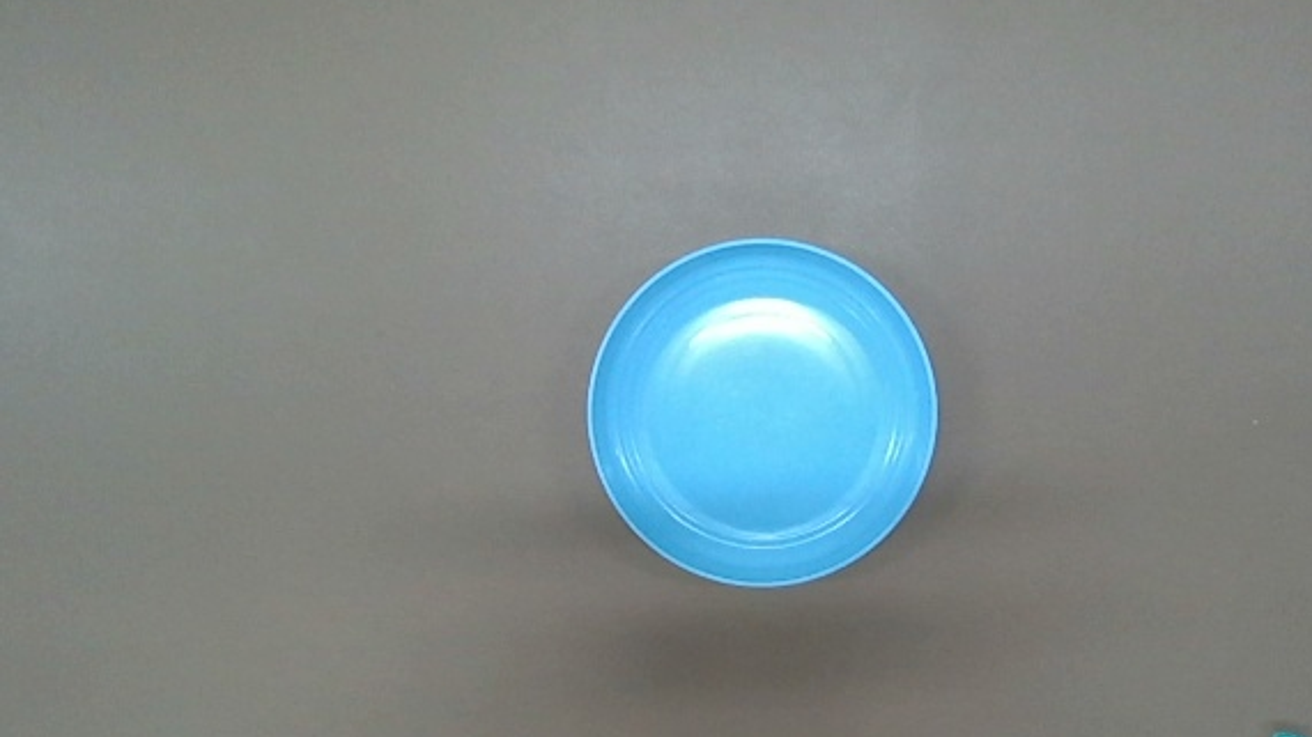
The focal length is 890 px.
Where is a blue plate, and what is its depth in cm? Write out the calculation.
Position in the image: (763, 414)
Edge pixels: (589, 412), (936, 412)
Apparent span = 936 - 589 = 347 px
Actual span ≈ 19.7 cm
Distance = focal length * actual span / apparent span = 890 * 19.7 / 347 = 50.5 cm
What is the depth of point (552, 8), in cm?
48.7
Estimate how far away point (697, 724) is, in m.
0.565
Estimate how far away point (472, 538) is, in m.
0.547
